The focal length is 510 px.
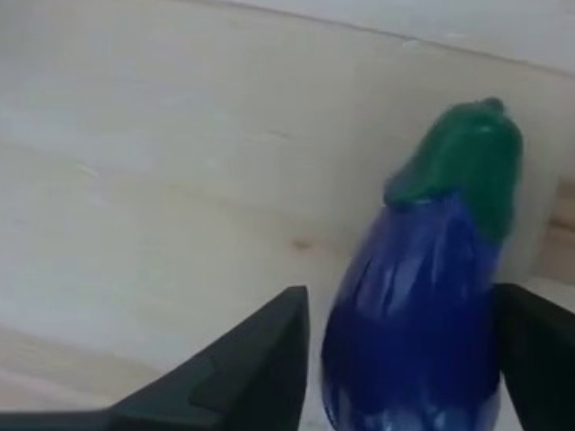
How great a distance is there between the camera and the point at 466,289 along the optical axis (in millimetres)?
92

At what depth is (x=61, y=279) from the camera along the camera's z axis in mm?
144

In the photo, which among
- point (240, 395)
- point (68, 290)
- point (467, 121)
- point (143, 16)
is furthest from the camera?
point (68, 290)

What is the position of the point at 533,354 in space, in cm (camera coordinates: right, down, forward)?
(4.2, 2.4, 8.1)

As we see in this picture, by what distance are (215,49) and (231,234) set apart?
0.141 feet

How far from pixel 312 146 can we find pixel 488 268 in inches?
1.85

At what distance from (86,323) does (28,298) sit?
0.059 feet

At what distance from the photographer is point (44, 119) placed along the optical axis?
134mm

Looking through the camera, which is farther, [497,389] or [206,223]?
[206,223]

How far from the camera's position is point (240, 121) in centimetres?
11.9

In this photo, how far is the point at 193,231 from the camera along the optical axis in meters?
0.129

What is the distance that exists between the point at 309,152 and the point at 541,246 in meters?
0.056

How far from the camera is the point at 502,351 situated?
9.6 cm

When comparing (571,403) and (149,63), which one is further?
(149,63)

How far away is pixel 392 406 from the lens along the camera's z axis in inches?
3.69

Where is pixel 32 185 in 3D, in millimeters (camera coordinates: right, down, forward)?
(-65, -8, 139)

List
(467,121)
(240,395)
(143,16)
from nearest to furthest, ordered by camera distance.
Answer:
(240,395)
(467,121)
(143,16)

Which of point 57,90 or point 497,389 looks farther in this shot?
point 57,90

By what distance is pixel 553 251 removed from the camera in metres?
0.105

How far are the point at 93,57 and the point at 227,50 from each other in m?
0.034

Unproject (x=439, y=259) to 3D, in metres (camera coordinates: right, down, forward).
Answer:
(0.028, 0.008, 0.091)

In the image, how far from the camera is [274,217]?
0.122m

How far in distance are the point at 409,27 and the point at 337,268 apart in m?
0.056
